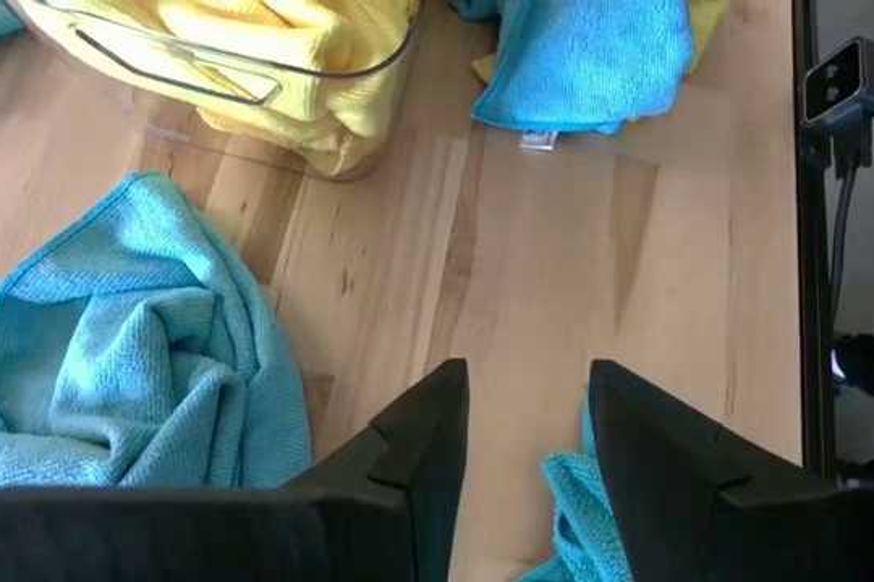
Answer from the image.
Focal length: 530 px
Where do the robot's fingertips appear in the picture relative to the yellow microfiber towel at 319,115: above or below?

below

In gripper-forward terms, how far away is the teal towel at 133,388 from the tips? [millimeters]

92 mm

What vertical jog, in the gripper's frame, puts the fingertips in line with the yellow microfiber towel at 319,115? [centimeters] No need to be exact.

5 cm up

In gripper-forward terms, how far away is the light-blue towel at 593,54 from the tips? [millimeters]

241 mm

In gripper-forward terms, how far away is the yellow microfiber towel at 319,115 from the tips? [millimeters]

156 mm

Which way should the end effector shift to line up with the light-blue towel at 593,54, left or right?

right

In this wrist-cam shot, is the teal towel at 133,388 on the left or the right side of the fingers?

left

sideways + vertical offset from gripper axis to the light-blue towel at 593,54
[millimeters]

51 mm to the right / 84 mm up

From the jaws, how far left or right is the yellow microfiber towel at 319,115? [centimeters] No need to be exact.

9 cm to the left

